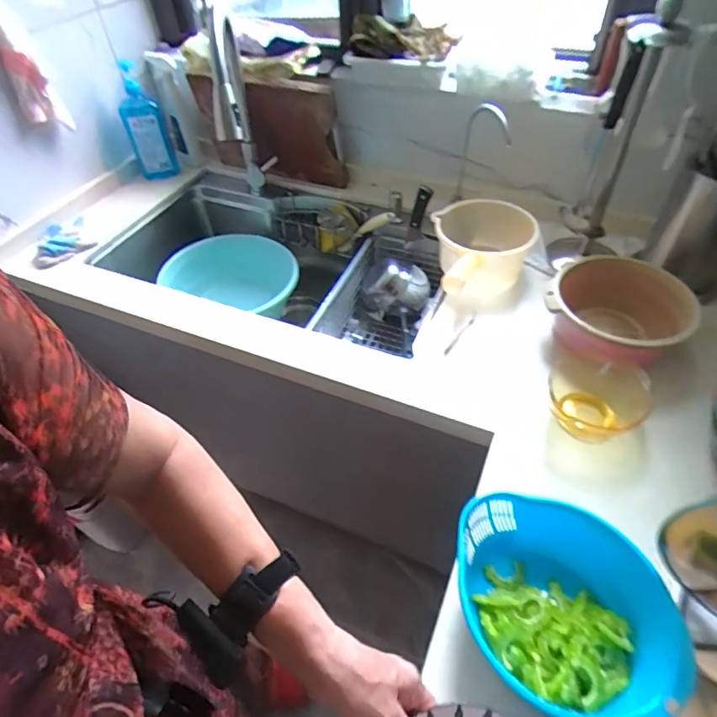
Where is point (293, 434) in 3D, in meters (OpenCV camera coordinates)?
(-0.182, 0.213, 1.344)

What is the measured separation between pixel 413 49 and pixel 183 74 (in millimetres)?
606

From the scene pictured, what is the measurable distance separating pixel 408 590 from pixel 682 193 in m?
1.132

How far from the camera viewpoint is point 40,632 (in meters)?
0.228

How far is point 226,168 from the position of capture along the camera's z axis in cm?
127.3

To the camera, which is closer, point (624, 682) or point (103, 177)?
point (624, 682)

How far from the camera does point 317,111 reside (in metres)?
1.082

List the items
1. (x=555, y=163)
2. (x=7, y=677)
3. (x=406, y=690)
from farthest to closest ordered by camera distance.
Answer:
(x=555, y=163) > (x=406, y=690) > (x=7, y=677)

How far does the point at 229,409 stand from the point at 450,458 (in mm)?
624

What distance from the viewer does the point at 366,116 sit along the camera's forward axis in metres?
1.138

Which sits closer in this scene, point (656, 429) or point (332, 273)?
point (656, 429)

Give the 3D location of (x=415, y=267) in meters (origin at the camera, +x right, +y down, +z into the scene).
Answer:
(0.132, -0.212, 1.117)

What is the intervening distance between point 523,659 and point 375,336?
0.720 m

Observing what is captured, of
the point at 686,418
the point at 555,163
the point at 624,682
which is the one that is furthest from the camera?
the point at 555,163

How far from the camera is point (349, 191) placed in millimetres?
1205

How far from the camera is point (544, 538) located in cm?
55.9

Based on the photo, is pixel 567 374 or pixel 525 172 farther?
pixel 525 172

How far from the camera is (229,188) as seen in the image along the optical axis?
4.123 ft

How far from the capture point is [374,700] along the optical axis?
1.221 ft

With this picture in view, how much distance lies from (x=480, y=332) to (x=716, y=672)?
0.535m

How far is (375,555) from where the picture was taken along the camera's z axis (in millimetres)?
1347

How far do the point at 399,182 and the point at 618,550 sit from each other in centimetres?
88.9

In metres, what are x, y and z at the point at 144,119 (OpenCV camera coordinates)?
(-0.530, -0.590, 1.190)
